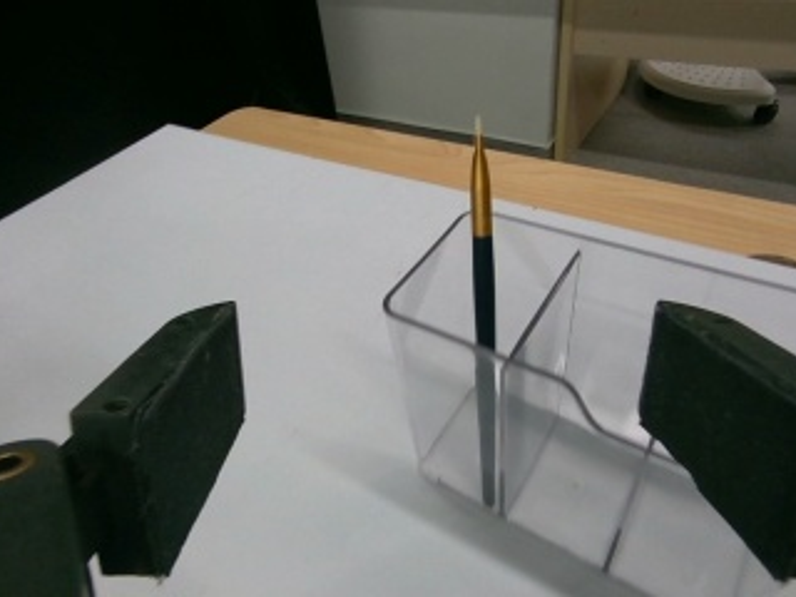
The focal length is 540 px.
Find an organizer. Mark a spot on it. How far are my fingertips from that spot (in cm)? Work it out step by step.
Where the fingertips would meet: at (437, 329), depth ≈ 11.2 cm
Organizer: at (590, 486), depth ≈ 16.2 cm
Ahead = object depth − fingertip depth = 16.2 − 11.2 = 5.0 cm
Right of the fingertips ≈ 5.0 cm
Down from the fingertips ≈ 5.0 cm
Distance = √(ahead² + right² + down²) = √(5.0² + 5.0² + 5.0²) = 8.7 cm
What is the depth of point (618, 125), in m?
1.631
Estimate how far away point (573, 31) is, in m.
1.266
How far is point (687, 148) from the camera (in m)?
1.484
